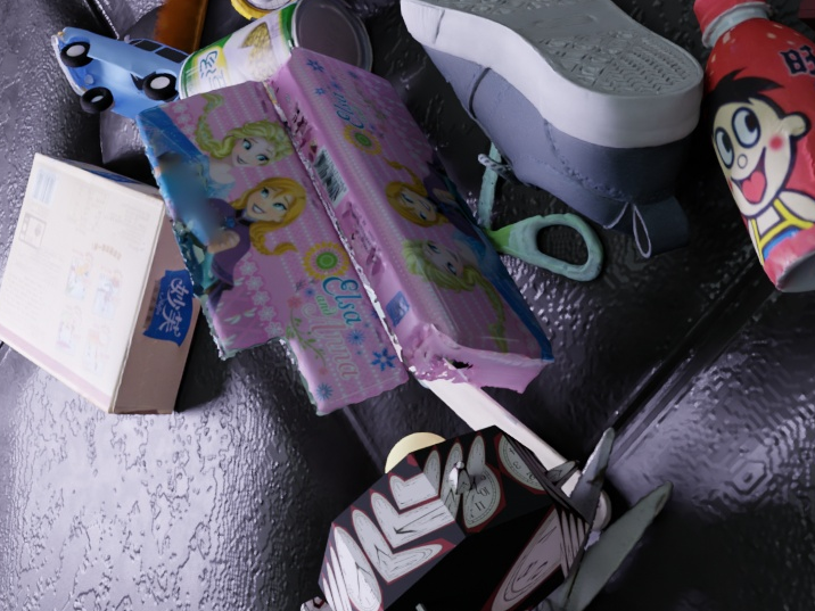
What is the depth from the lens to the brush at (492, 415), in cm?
55.9
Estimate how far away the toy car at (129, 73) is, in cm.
76.3
